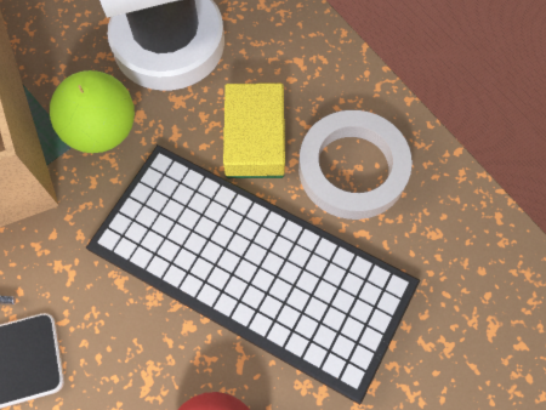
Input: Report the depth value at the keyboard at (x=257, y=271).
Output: 60.9 cm
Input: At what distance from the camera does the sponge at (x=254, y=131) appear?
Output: 64.0 cm
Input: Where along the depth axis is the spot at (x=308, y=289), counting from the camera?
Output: 60.0 cm
